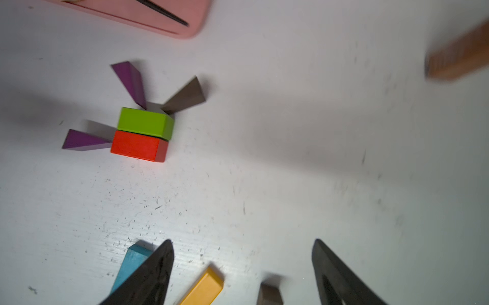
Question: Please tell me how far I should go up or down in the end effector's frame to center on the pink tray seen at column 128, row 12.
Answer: You'd move 0.151 m up.

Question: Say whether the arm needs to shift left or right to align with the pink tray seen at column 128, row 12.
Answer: Left!

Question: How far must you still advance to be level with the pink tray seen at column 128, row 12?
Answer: About 0.270 m.

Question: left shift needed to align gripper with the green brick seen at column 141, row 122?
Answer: Yes

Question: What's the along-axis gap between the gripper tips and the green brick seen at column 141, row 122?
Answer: That'd be 0.153 m.

